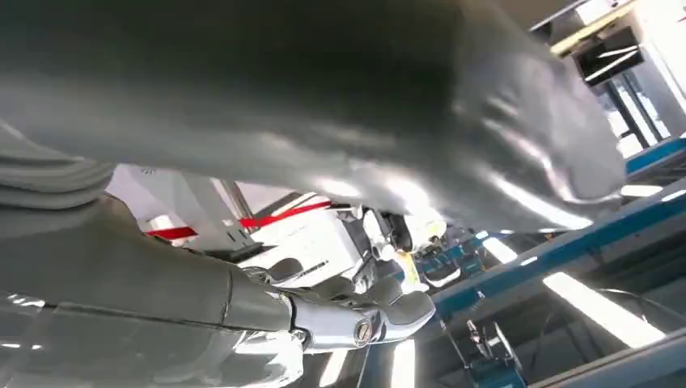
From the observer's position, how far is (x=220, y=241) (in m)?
1.23
